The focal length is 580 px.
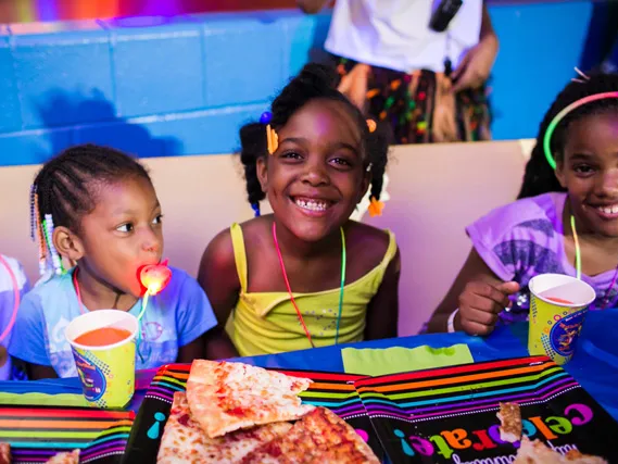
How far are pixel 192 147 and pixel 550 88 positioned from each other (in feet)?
6.99

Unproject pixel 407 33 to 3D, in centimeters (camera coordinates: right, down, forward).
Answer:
(42, -84, 247)

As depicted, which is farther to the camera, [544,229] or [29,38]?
[29,38]

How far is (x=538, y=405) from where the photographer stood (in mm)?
964

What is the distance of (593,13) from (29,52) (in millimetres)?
2889

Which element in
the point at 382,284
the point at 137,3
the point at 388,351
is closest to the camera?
the point at 388,351

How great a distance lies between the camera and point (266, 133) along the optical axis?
4.69 ft

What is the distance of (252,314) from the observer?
1664mm

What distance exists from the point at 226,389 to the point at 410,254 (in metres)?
1.12

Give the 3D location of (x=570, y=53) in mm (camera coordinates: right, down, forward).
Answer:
(1483, -1010, 3331)

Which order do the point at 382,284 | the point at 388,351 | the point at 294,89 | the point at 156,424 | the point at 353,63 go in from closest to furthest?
the point at 156,424 → the point at 388,351 → the point at 294,89 → the point at 382,284 → the point at 353,63

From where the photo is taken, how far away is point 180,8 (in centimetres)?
355

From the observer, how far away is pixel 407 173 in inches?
76.3

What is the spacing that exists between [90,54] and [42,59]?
0.17 meters

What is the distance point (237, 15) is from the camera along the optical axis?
251 cm

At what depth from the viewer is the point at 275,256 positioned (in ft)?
5.37

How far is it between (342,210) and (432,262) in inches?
25.3

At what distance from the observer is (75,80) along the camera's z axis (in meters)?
2.18

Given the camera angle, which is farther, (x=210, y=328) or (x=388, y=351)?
(x=210, y=328)

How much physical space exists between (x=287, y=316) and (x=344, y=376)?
0.66 metres

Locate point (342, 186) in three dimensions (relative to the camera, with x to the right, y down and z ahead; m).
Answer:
(0.08, -0.11, 1.40)

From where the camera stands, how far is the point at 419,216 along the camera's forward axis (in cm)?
194

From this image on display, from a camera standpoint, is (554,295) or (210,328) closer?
(554,295)
